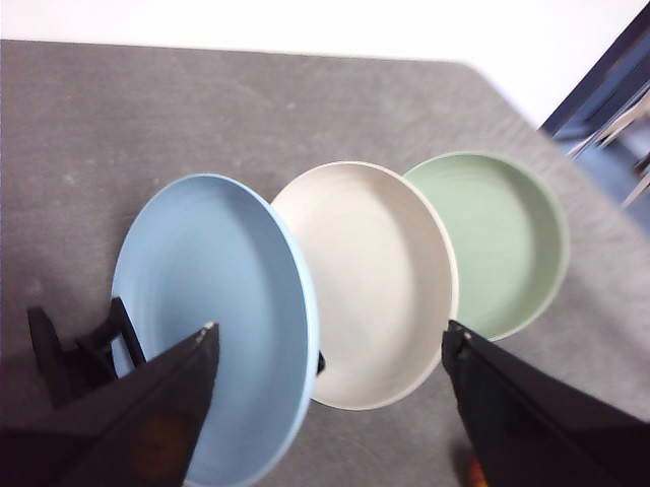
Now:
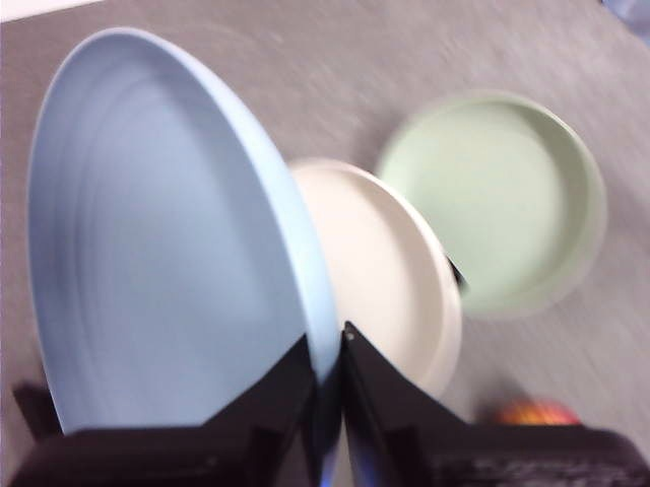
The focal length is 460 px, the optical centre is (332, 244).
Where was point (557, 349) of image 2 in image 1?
hidden
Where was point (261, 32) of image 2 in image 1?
[277, 98]
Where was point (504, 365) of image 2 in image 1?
hidden
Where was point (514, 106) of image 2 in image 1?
[497, 166]
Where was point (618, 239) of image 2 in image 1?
[568, 318]
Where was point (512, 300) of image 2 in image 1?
[488, 333]
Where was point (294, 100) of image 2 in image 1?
[300, 153]
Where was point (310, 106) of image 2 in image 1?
[313, 160]
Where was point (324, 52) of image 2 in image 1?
[329, 123]
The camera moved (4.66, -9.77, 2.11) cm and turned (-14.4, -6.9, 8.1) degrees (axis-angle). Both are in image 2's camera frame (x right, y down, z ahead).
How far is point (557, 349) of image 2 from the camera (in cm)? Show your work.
Match in image 1: hidden, so can't triangulate
Depth by eye ≈ 48.5 cm
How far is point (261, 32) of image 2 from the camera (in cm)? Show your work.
Match in image 1: (277, 98)
Lens distortion: small
Without the rotation = (277, 98) rotated by (14.4, 6.9, -8.1) degrees = (299, -34)
Shift in y = -34 − 32 = -66 px
Pixels from centre = -34 − 244 = -278 px
Depth = (focal length × move down − pixels from centre × move ahead) ÷ shift = (460 × (-9.77) − (-278) × 2.11) ÷ (-66) = (-4494.2 − (-586.58)) ÷ (-66) = -3907.62 ÷ (-66) = 59.2 cm
